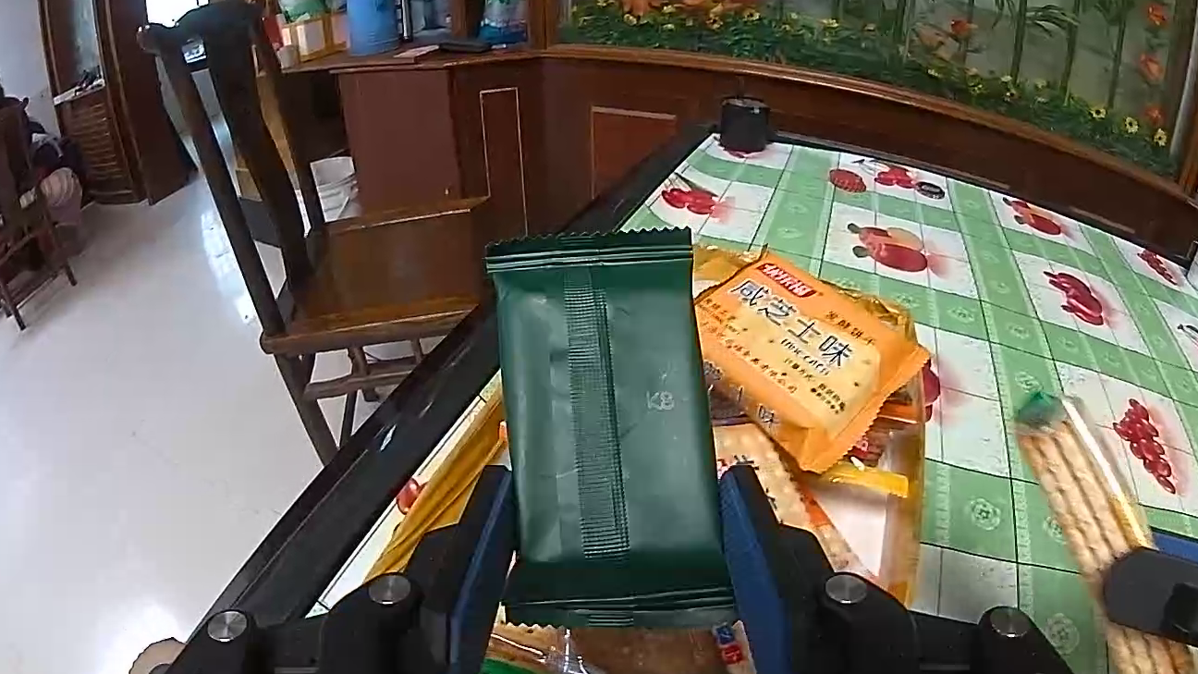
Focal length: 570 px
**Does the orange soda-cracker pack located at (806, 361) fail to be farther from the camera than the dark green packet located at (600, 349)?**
no

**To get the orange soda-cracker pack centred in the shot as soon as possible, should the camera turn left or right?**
right

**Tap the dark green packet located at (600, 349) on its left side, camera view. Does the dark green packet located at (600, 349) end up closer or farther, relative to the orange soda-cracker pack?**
closer

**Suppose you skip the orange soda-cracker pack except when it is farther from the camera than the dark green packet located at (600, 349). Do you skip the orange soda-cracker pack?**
no

